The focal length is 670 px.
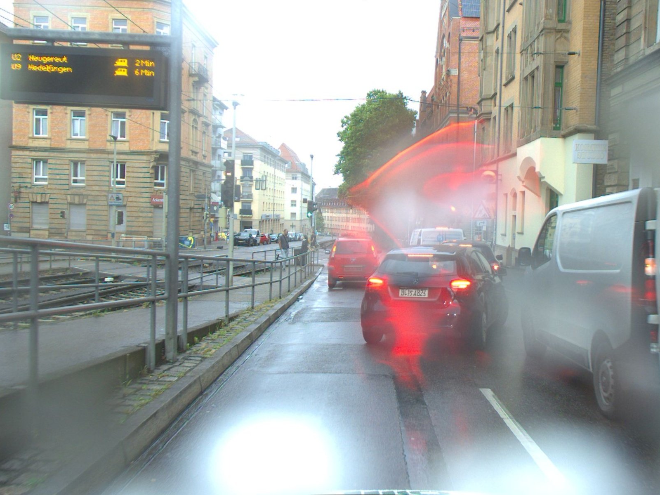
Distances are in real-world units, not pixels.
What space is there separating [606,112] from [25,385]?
20.5m

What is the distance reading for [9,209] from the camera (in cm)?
5277

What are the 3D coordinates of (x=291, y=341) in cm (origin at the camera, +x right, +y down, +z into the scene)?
(-55, 129, 965)

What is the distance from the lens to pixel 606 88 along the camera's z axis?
20945mm

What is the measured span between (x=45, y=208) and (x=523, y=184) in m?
43.1

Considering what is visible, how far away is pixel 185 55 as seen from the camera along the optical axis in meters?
7.10

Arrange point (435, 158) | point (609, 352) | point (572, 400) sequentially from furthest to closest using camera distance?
point (435, 158) → point (572, 400) → point (609, 352)

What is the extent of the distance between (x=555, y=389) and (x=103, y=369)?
15.0 feet

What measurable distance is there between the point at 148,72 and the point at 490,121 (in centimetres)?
3207

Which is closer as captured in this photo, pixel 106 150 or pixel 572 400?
pixel 572 400

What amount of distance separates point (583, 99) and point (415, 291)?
14.8 metres

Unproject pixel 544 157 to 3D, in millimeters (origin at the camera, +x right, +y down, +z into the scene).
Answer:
(7340, -2945, 22481)

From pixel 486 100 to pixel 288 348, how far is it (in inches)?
1201

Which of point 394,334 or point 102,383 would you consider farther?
point 394,334

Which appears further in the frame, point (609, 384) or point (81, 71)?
point (81, 71)

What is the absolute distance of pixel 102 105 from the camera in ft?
23.4

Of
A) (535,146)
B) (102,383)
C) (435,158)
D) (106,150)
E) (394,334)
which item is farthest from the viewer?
(435,158)

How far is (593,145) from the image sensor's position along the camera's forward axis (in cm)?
1758

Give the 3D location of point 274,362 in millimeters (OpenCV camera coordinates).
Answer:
(-677, 1354, 8253)

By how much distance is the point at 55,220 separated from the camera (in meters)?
55.5

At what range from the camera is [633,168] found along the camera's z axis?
1721 cm

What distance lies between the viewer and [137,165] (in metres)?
54.9

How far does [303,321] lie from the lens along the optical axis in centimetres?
1242
